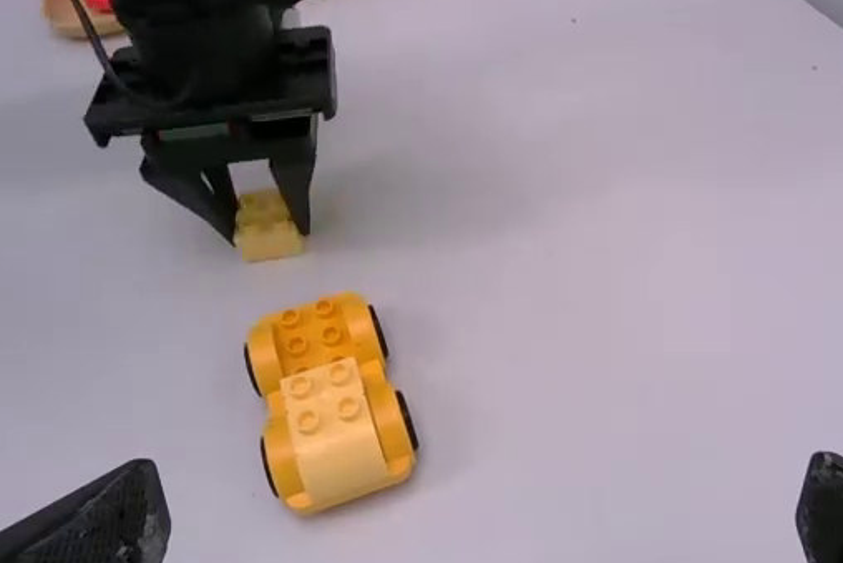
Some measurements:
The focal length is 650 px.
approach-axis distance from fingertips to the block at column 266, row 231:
9.5 inches.
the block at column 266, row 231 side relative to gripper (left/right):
Left.
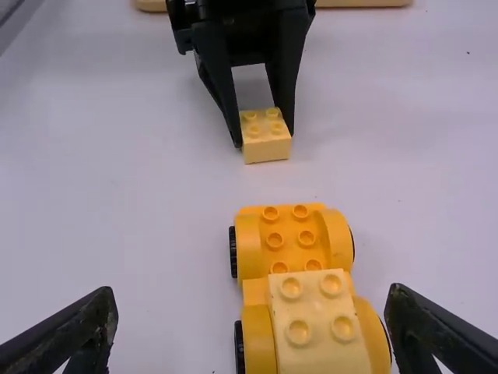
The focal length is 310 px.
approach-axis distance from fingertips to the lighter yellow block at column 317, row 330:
0.2 inches.
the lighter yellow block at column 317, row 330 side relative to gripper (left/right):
Right.
